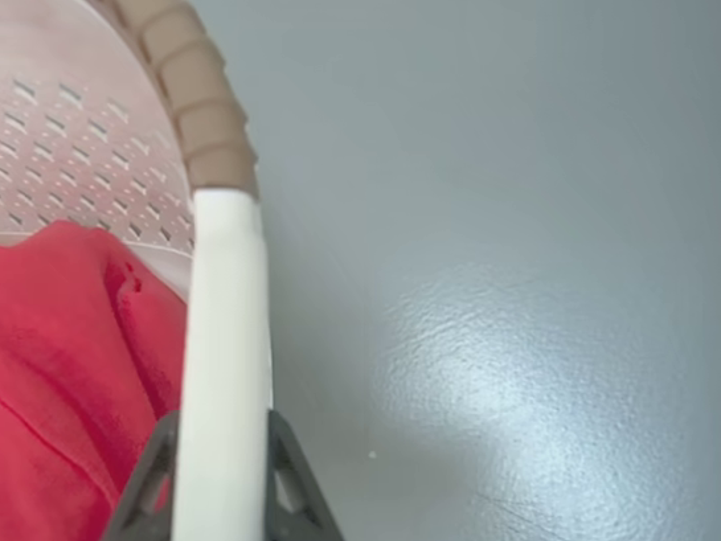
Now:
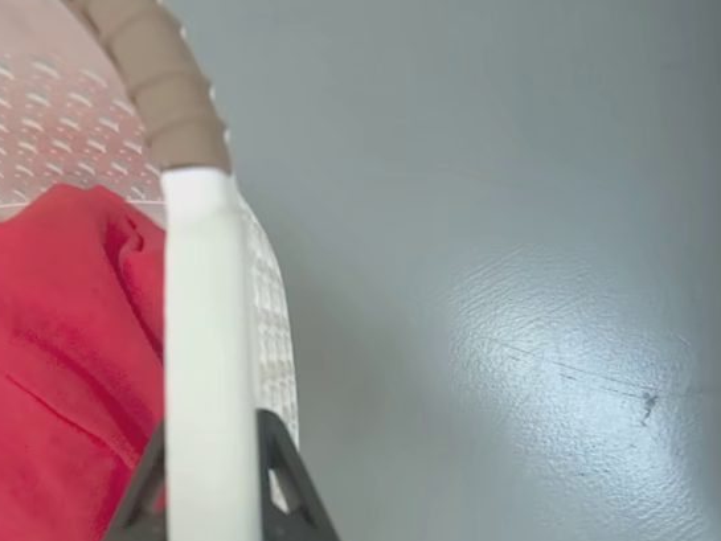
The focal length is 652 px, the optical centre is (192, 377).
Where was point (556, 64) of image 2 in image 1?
[598, 117]
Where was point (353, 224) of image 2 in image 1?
[385, 251]
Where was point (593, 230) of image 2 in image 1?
[618, 282]
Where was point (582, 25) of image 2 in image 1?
[627, 82]
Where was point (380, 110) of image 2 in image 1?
[422, 142]
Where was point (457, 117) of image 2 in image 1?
[496, 157]
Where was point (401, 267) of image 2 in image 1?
[427, 299]
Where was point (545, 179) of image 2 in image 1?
[577, 227]
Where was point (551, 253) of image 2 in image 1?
[575, 300]
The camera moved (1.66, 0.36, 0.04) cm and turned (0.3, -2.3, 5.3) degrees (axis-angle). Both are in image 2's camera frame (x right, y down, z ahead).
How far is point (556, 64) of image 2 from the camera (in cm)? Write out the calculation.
Same point in image 1: (598, 117)
Lens distortion: small
Corrected for the turn = (598, 117) rotated by (-0.3, 2.3, -5.3) degrees = (608, 76)
Parallax in x = 608 - 556 = 52 px
Pixels from centre = 608 - 192 = 416 px
Depth = (focal length × move right - pixels from centre × move ahead) / parallax = (652 × 1.66 - 416 × 0.04) / 52 = (1082.32 - 16.64) / 52 = 1065.68 / 52 = 20.5 cm
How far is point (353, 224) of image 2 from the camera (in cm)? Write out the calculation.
Same point in image 1: (385, 251)
Lens distortion: small
Corrected for the turn = (385, 251) rotated by (-0.3, 2.3, -5.3) degrees = (401, 234)
Parallax in x = 401 - 353 = 48 px
Pixels from centre = 401 - 192 = 209 px
Depth = (focal length × move right - pixels from centre × move ahead) / parallax = (652 × 1.66 - 209 × 0.04) / 48 = (1082.32 - 8.36) / 48 = 1073.96 / 48 = 22.4 cm
